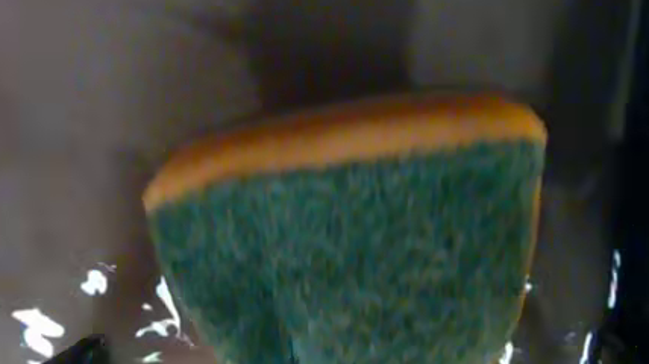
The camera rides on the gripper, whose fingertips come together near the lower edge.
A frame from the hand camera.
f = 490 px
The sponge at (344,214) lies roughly 4.7 cm from the fingertips.
